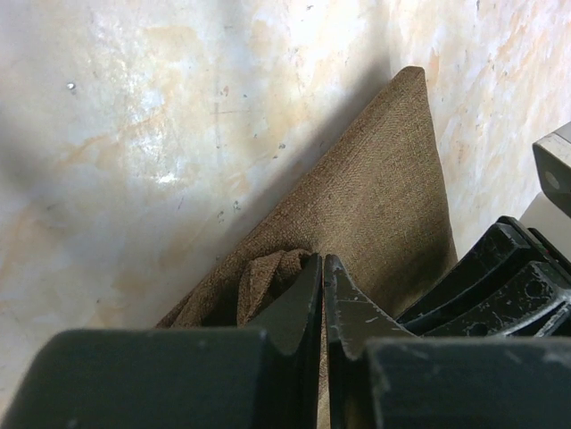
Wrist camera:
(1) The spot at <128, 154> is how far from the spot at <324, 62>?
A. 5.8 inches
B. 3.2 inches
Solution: B
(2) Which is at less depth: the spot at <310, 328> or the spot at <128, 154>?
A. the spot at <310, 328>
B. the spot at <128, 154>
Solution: A
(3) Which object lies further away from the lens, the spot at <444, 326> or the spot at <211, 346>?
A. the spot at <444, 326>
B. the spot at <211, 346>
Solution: A
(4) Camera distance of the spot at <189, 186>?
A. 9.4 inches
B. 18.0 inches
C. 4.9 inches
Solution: C
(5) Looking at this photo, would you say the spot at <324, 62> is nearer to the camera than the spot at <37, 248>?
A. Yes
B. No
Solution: B
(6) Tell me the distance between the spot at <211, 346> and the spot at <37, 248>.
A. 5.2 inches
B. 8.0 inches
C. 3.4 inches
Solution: C
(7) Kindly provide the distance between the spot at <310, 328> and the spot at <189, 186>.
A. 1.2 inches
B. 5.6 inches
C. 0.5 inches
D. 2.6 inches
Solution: D
